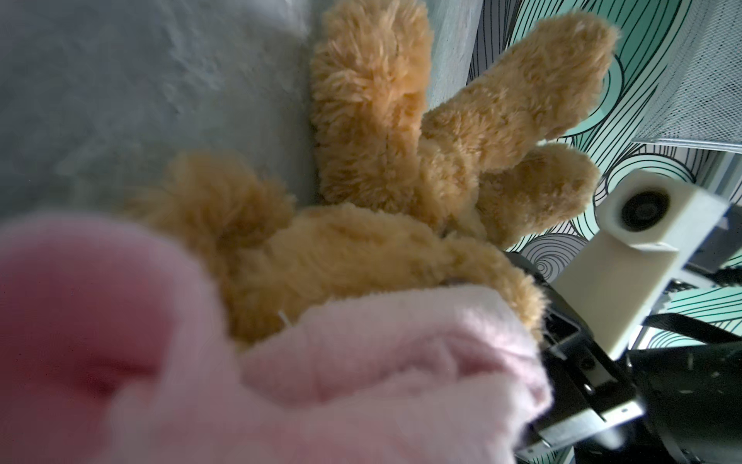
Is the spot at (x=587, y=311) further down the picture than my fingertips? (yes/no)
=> No.
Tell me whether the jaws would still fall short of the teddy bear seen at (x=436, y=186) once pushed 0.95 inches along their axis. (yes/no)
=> Yes.
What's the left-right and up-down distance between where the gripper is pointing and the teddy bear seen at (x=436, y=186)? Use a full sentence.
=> For the TCP to aim directly at the teddy bear seen at (x=436, y=186), the required in-plane correction is 1.3 inches to the right and 2.1 inches up.
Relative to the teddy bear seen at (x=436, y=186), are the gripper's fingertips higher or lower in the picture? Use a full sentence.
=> The gripper's fingertips are lower in the picture.
